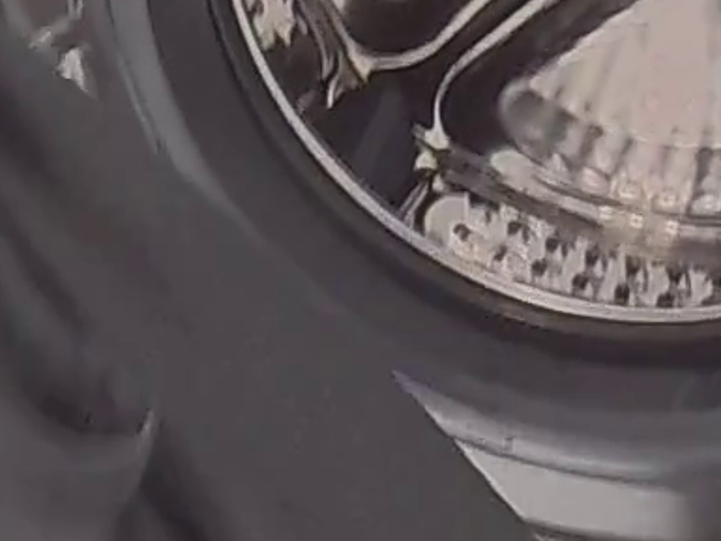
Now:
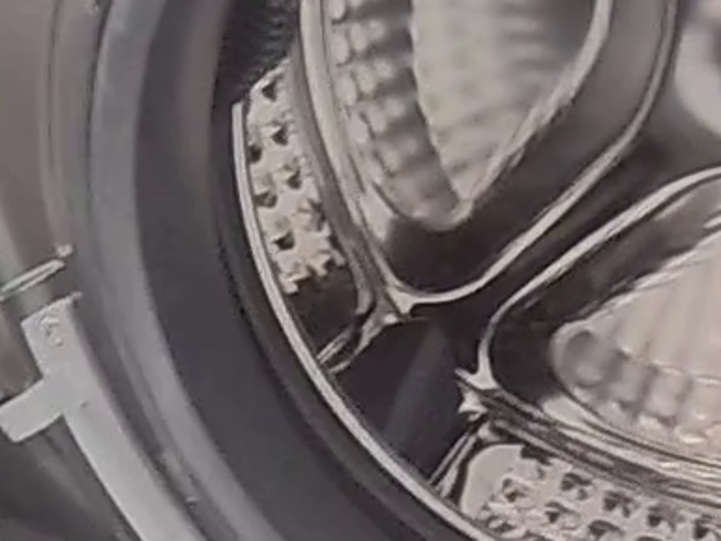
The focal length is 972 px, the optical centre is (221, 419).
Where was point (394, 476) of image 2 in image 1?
[360, 205]
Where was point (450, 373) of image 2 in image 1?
[406, 131]
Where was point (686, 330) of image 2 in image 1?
[623, 92]
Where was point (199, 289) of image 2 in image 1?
[193, 44]
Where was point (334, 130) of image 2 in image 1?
out of view
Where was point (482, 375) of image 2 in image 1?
[435, 132]
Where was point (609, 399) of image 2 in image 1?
[553, 154]
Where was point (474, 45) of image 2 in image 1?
out of view
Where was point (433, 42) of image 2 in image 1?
out of view
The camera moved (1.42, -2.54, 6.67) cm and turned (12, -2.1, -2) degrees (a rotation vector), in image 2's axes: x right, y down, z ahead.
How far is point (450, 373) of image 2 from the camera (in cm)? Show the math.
Same point in image 1: (406, 131)
Lens distortion: too large to triangulate
Estimated depth ≈ 56.6 cm
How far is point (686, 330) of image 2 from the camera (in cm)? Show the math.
Same point in image 1: (623, 92)
Lens distortion: too large to triangulate
Estimated depth ≈ 49.4 cm
